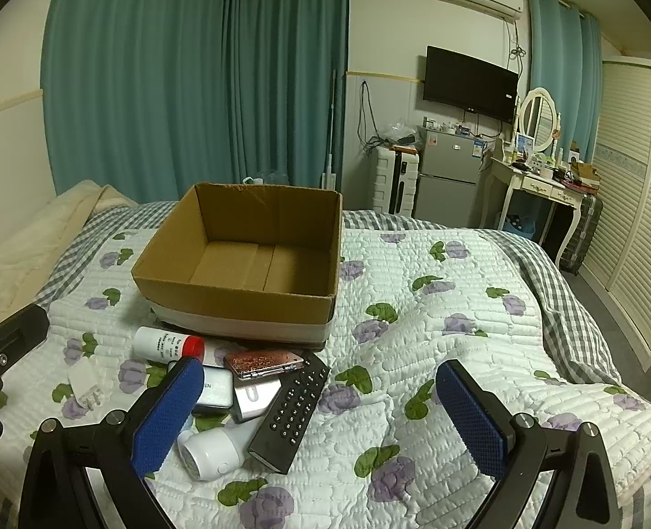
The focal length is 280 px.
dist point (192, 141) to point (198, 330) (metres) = 1.6
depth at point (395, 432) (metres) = 0.2
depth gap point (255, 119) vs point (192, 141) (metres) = 0.4
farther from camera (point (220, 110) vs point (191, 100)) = point (220, 110)
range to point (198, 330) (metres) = 0.3
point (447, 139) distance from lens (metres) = 1.4
